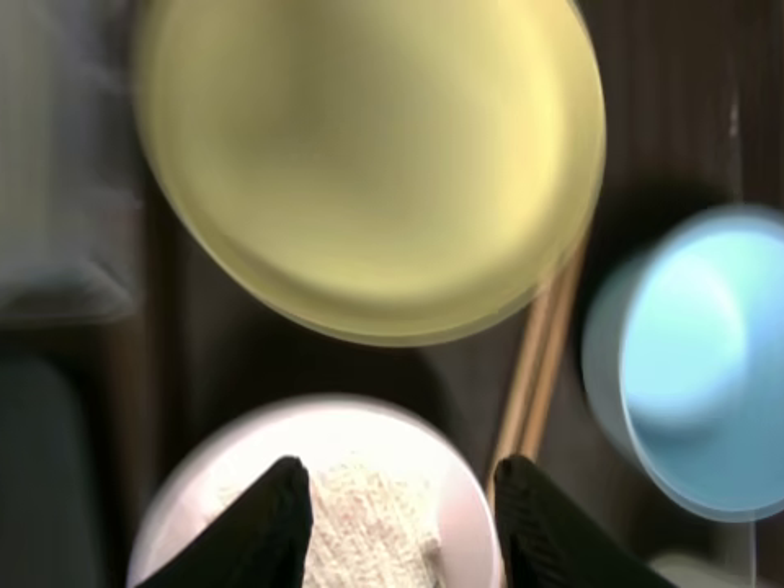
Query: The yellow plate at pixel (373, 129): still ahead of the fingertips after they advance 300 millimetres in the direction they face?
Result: No
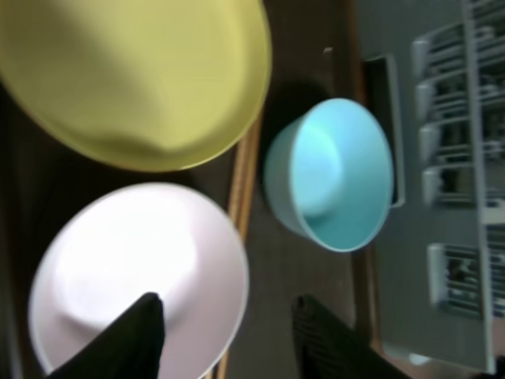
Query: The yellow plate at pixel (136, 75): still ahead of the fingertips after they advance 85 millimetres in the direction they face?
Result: Yes
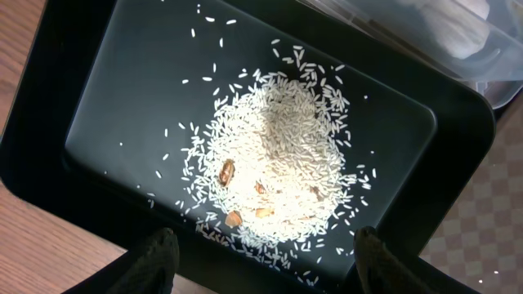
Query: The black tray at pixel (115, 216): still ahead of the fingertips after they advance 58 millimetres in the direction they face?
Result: Yes
